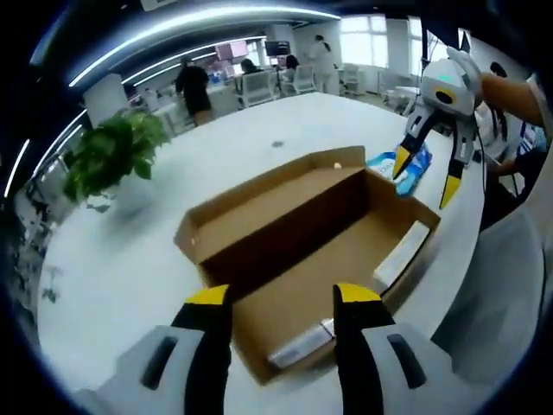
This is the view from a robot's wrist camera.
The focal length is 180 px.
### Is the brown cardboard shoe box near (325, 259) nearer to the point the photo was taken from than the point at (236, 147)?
yep

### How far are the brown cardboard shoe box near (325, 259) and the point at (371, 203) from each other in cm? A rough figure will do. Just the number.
13

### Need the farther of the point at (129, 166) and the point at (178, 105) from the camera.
point at (178, 105)

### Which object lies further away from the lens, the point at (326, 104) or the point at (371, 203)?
point at (326, 104)

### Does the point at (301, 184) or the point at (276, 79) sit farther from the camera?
point at (276, 79)

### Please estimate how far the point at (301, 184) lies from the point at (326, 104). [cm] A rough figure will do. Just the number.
76

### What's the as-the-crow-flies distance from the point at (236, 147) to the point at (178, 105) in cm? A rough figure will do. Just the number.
254

